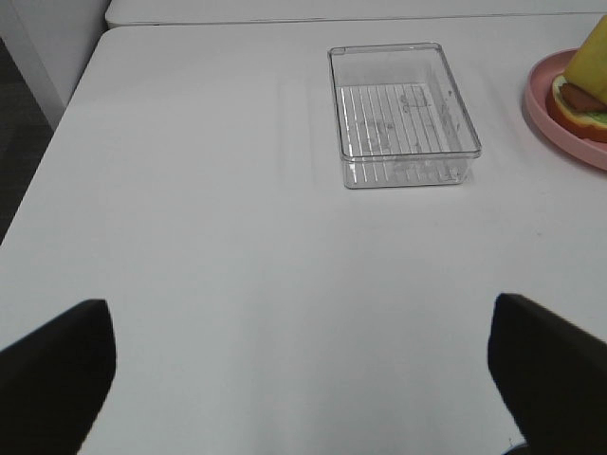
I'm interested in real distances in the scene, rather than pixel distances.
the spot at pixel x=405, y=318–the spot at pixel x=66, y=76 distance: 49.5 cm
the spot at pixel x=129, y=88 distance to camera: 59.5 cm
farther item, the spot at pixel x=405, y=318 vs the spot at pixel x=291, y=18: The spot at pixel x=291, y=18
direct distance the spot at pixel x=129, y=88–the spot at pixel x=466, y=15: 48.7 cm
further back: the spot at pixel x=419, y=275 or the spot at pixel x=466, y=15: The spot at pixel x=466, y=15
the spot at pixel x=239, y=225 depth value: 45.1 cm
